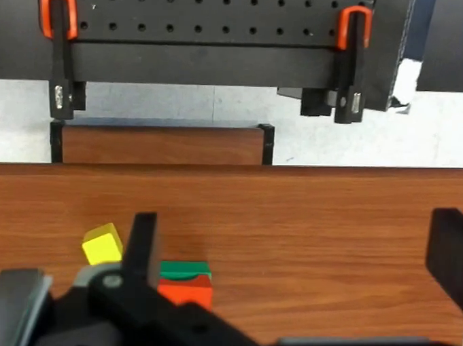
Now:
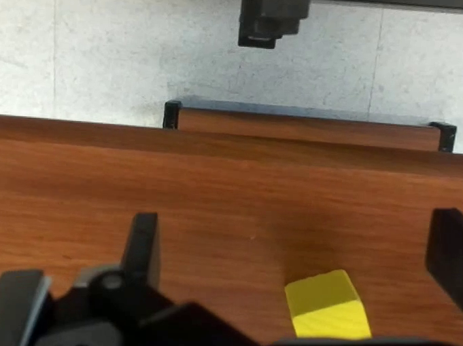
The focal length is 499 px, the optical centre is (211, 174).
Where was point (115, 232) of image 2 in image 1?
[1, 214]
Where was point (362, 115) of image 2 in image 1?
[208, 122]
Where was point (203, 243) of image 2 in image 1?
[46, 215]
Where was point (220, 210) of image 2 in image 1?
[52, 199]
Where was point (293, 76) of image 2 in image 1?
[153, 95]
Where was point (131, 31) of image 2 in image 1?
hidden
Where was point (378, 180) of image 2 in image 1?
[124, 178]
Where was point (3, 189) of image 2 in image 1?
out of view
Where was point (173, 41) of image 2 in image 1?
hidden
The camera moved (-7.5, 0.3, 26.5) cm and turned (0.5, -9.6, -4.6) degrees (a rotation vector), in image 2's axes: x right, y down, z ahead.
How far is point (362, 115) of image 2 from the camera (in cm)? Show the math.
Same point in image 1: (208, 122)
Lens distortion: small
With the camera's turn undone = (208, 122) rotated by (-0.5, 9.6, 4.6) degrees = (296, 129)
Parallax in x = 296 − 362 = -66 px
Pixels from centre = 296 − 211 = 85 px
Depth = (focal length × move right − pixels from centre × move ahead) ÷ parallax = (499 × (-7.5) − 85 × 26.5) ÷ (-66) = (-3742.5 − 2252.5) ÷ (-66) = -5995 ÷ (-66) = 90.8 cm
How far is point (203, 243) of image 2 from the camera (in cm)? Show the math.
Same point in image 1: (46, 215)
Lens distortion: small
With the camera's turn undone = (46, 215) rotated by (-0.5, 9.6, 4.6) degrees = (132, 208)
Parallax in x = 132 − 203 = -71 px
Pixels from centre = 132 − 211 = -79 px
Depth = (focal length × move right − pixels from centre × move ahead) ÷ parallax = (499 × (-7.5) − (-79) × 26.5) ÷ (-71) = (-3742.5 − (-2093.5)) ÷ (-71) = -1649 ÷ (-71) = 23.2 cm
